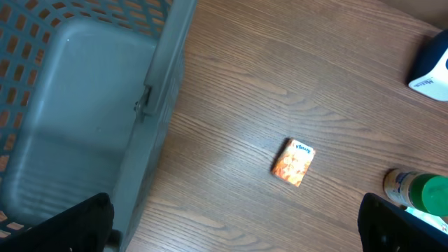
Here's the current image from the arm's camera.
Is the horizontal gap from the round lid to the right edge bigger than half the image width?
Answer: no
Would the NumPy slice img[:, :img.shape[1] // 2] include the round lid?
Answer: no
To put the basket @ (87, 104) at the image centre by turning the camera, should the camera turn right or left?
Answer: left
